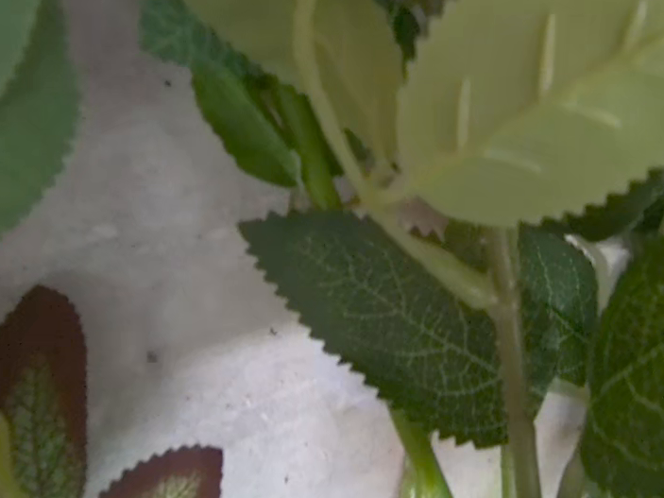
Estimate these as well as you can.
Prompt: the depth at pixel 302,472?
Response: 146 millimeters

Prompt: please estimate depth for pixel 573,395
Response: 142 millimeters

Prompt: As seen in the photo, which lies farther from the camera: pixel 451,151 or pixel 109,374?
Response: pixel 109,374

